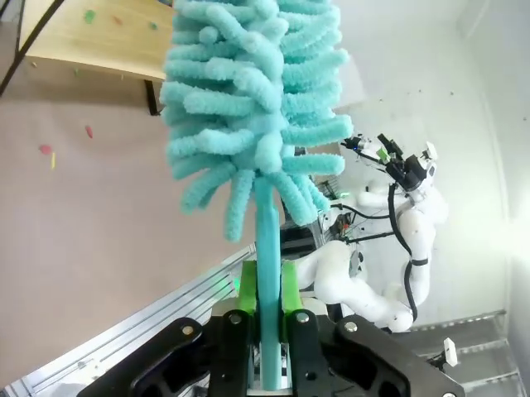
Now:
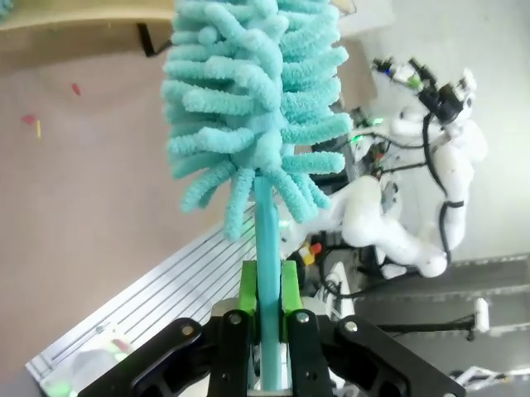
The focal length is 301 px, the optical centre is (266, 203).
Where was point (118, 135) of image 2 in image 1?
[121, 181]
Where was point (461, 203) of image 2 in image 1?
[425, 261]
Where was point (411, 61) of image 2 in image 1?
[379, 136]
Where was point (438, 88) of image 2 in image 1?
[404, 158]
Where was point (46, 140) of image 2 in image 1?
[59, 172]
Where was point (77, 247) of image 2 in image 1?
[76, 277]
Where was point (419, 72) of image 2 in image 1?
[386, 146]
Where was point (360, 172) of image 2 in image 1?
[328, 240]
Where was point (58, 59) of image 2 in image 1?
[76, 101]
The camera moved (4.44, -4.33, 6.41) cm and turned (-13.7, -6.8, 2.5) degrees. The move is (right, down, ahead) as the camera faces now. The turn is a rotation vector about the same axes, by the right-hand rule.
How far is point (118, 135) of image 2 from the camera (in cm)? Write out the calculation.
Same point in image 1: (121, 181)
Lens distortion: too large to triangulate
Depth ≈ 50.8 cm
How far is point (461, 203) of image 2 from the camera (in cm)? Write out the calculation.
Same point in image 1: (425, 261)
Lens distortion: too large to triangulate
Depth ≈ 71.8 cm
